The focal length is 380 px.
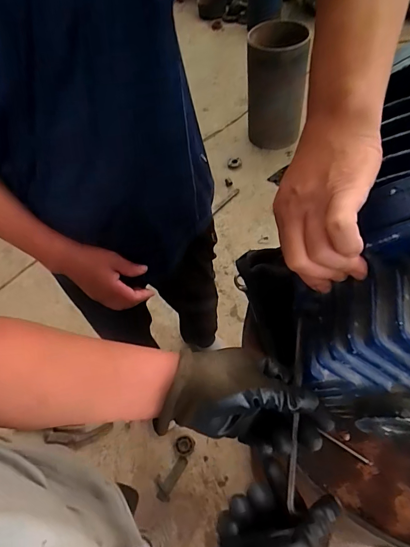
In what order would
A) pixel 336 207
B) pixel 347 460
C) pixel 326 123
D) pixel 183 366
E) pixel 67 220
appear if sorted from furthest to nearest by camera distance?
pixel 67 220
pixel 347 460
pixel 183 366
pixel 326 123
pixel 336 207

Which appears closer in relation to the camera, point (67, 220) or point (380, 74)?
point (380, 74)

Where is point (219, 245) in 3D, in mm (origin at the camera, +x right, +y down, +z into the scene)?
(71, -143, 1921)

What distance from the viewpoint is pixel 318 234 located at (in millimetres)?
308

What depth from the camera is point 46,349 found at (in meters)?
0.367

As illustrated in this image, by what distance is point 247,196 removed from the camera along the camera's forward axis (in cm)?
205.3

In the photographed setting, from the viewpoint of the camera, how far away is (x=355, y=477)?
0.530 meters

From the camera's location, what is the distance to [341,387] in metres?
0.400

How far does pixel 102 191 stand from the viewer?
620 millimetres

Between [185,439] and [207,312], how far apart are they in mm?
574

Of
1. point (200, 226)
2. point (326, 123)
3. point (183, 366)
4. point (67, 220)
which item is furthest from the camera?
point (200, 226)

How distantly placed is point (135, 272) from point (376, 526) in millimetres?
514

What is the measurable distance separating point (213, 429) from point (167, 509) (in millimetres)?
1161

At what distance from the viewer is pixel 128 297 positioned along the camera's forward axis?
0.653m

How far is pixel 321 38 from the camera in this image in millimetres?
318

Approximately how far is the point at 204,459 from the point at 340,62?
136.9 cm

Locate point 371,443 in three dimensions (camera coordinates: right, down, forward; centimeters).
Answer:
(24.6, 25.0, 55.5)

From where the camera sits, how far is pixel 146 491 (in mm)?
1352

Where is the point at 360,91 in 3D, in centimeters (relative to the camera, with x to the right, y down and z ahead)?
(12.7, -14.9, 31.3)

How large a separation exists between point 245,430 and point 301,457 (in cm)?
20.2

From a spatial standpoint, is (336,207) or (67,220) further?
(67,220)

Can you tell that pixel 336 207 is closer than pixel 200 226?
Yes

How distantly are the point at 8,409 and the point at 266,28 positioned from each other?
6.473 feet
